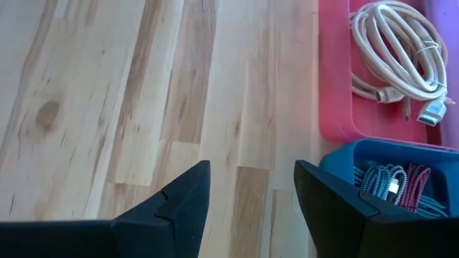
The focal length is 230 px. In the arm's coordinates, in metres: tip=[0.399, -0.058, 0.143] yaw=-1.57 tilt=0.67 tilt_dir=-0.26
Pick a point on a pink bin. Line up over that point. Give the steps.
Pink bin: pixel (334, 79)
Going straight down, the gripper lands at: (215, 184)
Error right in the image ≈ 0.131 m
Error up in the image ≈ 0.120 m
Image right, in the arm's axes = (cos(yaw), sin(yaw)) = (cos(-1.57), sin(-1.57)) = (0.001, -1.000)
Image up, in the arm's axes = (-sin(yaw), cos(yaw)) = (1.000, 0.001)
Move = error right × image right + error up × image up = 0.131 × (0.001, -1.000) + 0.120 × (1.000, 0.001) = (0.120, -0.131) m
Target = tip + move = (0.399, -0.058) + (0.120, -0.131) = (0.519, -0.189) m
Distance to move = √(0.120² + (-0.131)²) = 0.178 m
Already lined up (within 0.02 m)? 0.178 ≥ 0.02, so no
